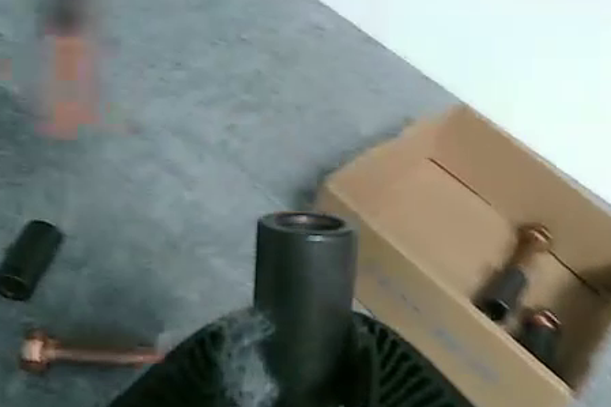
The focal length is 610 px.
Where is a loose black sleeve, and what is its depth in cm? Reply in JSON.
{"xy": [26, 259], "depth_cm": 27.1}
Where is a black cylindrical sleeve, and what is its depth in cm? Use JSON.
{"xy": [306, 308], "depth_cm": 10.4}
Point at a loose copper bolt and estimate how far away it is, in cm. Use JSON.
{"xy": [87, 355], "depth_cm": 25.6}
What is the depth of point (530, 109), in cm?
52.4
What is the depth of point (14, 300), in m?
0.265
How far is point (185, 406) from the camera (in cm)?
9.8
